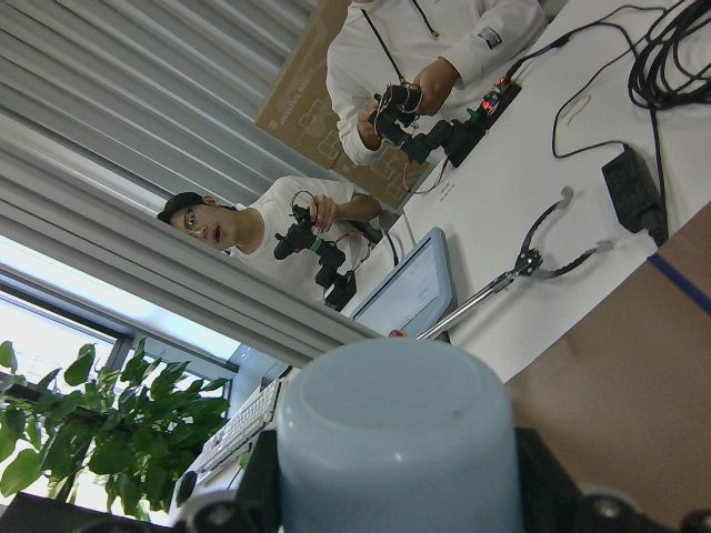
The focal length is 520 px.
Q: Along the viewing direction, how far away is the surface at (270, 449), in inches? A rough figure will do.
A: about 5 inches
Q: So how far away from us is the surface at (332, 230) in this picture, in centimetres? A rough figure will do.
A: about 149 centimetres
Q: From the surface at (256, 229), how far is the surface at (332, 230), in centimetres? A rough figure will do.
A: about 23 centimetres
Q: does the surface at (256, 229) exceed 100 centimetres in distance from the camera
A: yes
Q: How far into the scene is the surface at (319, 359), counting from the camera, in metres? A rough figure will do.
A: about 0.14 metres
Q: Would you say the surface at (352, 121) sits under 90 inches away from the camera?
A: yes
